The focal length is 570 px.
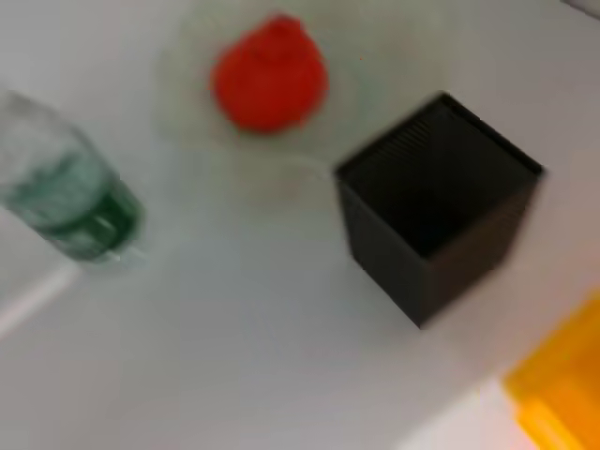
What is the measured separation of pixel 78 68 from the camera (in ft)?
1.88

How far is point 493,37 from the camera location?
1.533 ft

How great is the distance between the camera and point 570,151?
1.300 feet

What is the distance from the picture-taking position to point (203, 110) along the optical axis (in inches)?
17.86

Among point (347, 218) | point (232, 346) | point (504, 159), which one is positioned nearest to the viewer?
point (504, 159)

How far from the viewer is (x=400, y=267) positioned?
30.4 centimetres

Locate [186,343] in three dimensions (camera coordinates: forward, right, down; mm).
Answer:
(380, -80, 78)

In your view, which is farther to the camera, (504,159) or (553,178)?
(553,178)

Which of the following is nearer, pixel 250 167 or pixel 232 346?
pixel 232 346

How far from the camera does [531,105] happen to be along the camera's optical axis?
0.42 m

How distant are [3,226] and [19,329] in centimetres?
10.4

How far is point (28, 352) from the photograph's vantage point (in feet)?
1.32

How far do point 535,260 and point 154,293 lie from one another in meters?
0.26

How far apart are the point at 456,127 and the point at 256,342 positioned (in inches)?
7.23

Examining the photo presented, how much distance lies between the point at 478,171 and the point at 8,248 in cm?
36.7

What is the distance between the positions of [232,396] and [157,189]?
18.7 cm

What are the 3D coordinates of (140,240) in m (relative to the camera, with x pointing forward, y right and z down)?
(0.434, -0.126, 0.011)

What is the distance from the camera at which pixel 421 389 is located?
1.100 feet

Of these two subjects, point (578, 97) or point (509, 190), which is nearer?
point (509, 190)

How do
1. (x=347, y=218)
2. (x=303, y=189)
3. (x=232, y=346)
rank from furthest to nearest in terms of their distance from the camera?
1. (x=303, y=189)
2. (x=232, y=346)
3. (x=347, y=218)

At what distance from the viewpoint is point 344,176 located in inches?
11.43

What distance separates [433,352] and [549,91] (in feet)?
0.72

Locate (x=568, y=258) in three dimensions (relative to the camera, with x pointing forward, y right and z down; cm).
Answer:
(35.7, 16.3, 2.0)
